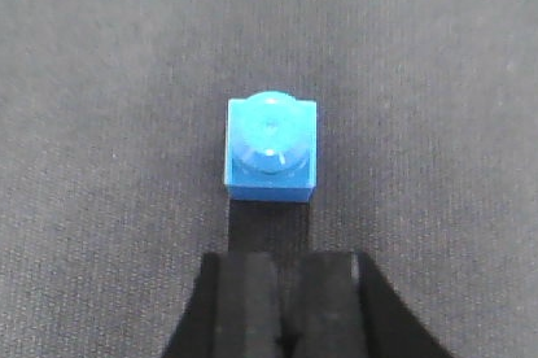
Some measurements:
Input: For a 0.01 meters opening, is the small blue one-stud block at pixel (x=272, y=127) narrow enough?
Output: no
